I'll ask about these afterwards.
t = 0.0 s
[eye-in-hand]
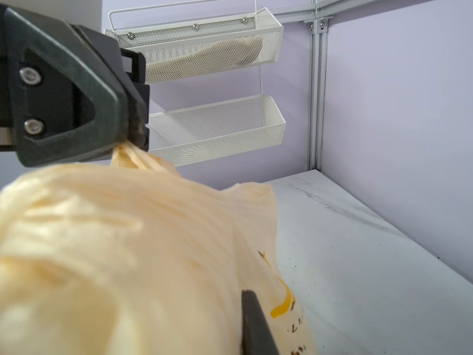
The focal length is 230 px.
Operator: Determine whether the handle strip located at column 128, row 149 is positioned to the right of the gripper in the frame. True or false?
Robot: False
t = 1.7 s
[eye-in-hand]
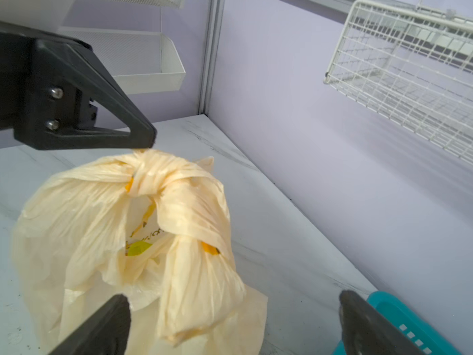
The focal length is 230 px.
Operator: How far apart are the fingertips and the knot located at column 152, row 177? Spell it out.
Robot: Eight centimetres
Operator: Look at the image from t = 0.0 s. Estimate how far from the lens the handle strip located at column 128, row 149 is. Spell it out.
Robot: Eight centimetres
